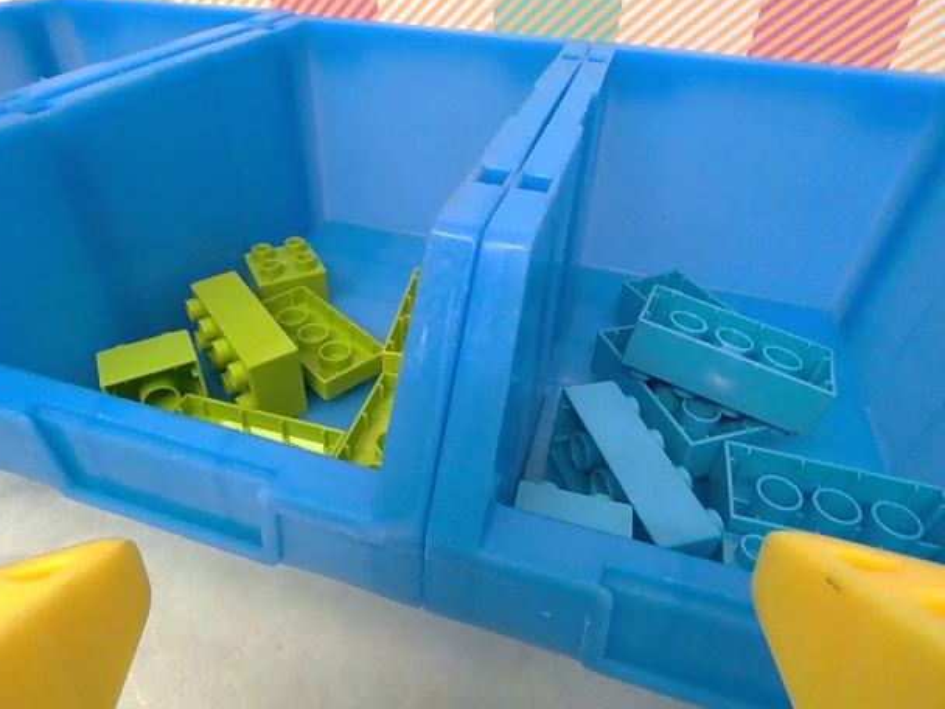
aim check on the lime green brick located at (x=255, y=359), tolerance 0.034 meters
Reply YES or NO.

NO

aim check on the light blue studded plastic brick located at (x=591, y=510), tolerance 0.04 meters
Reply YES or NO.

NO

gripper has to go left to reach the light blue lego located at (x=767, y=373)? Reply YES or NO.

NO

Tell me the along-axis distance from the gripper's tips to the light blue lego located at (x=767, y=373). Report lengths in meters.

Approx. 0.101 meters.

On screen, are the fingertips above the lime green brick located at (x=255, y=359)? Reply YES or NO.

NO.

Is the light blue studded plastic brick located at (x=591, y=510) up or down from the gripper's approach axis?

Down.

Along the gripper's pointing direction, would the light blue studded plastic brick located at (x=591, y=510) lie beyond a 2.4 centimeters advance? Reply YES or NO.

YES

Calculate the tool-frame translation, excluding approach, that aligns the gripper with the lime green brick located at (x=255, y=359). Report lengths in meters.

Left by 0.067 meters, down by 0.029 meters.

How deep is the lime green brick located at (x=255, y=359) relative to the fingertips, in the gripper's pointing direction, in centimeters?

12.0 centimeters.

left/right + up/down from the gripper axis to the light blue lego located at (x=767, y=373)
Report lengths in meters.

Right by 0.102 meters, down by 0.023 meters.

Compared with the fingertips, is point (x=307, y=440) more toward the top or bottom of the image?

Top.

